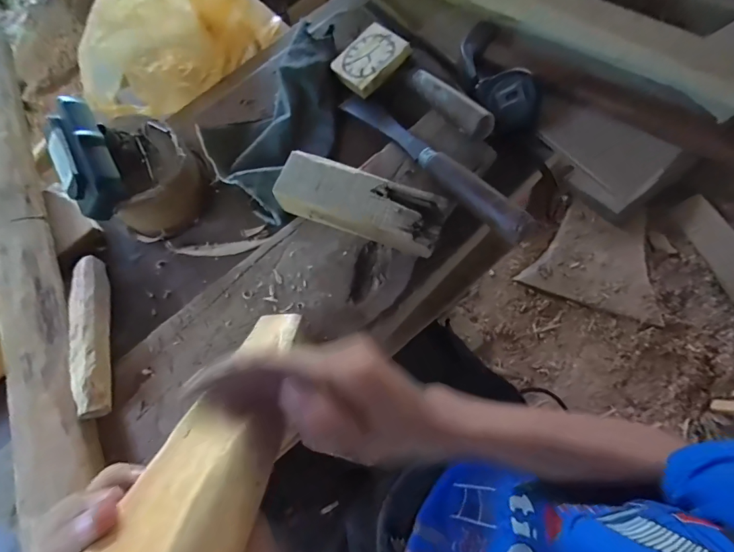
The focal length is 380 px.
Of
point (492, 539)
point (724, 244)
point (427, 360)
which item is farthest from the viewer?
point (724, 244)

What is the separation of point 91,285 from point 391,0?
0.508 metres

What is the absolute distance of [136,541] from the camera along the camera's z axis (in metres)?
0.133

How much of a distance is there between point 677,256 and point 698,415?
1.412 ft

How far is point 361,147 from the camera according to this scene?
1.398ft

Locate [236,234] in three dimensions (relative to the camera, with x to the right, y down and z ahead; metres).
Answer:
(-0.140, -0.044, 0.407)

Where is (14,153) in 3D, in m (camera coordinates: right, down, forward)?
(-0.373, -0.129, 0.402)

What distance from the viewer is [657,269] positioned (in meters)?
1.063

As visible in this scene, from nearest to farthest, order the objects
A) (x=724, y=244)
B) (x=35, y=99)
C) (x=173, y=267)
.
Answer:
1. (x=173, y=267)
2. (x=724, y=244)
3. (x=35, y=99)

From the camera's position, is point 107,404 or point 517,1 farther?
point 517,1

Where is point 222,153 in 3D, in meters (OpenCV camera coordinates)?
(-0.167, -0.140, 0.437)

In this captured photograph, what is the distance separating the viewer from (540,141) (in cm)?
41.7

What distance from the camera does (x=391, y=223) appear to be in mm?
336

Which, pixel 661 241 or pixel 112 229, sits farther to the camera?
pixel 661 241

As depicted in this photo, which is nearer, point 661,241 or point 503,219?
point 503,219

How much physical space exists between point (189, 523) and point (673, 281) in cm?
131.4

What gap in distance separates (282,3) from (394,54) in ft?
5.639

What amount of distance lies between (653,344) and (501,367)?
0.407 meters

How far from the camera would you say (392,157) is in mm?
399

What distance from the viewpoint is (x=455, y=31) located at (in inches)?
18.06

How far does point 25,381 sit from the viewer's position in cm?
31.8

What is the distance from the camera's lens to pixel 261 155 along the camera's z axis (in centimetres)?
42.0

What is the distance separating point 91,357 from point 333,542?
1.100 feet
